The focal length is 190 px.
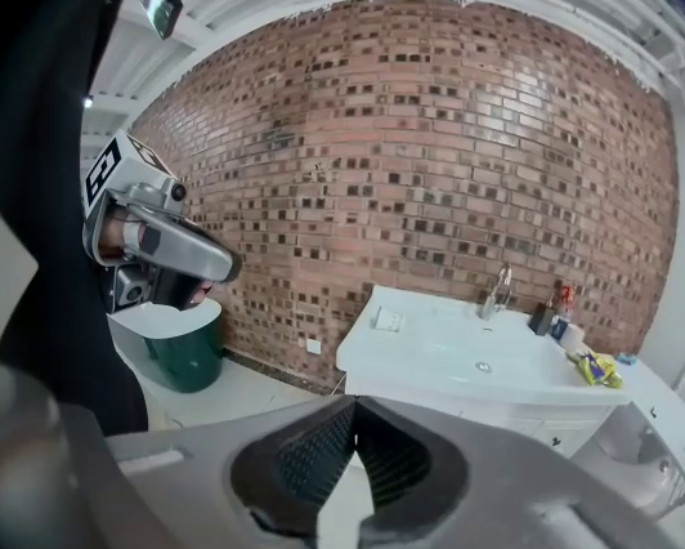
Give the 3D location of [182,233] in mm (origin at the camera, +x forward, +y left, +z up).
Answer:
(128, 123, 34)

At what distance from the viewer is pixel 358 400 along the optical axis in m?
0.094

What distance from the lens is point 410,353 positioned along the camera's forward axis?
0.512 metres

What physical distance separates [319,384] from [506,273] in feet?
4.000

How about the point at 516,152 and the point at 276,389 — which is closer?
the point at 516,152

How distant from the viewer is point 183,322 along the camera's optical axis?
1008mm

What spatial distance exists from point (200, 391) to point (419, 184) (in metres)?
1.812

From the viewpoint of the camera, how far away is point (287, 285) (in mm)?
1072

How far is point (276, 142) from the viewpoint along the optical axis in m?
0.914

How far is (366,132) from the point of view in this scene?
0.770 m

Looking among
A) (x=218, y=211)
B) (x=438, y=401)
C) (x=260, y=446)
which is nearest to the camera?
(x=260, y=446)

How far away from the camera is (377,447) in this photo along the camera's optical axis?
0.073 metres

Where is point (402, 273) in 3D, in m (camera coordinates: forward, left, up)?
(0.854, -0.270, 0.006)

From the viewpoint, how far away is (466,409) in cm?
39.7

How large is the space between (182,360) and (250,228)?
89.1 centimetres

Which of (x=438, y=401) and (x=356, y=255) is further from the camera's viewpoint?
(x=356, y=255)

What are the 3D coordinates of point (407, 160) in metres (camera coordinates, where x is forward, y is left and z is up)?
(0.744, -0.264, 0.485)

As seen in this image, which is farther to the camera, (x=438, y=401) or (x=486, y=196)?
(x=486, y=196)

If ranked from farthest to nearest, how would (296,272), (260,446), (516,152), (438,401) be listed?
1. (296,272)
2. (516,152)
3. (438,401)
4. (260,446)

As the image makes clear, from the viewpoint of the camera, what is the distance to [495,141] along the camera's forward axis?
1.964 feet

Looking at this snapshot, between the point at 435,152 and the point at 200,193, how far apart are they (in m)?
1.428

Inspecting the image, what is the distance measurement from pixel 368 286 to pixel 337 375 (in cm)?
62.3

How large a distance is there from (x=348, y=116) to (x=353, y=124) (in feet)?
0.164
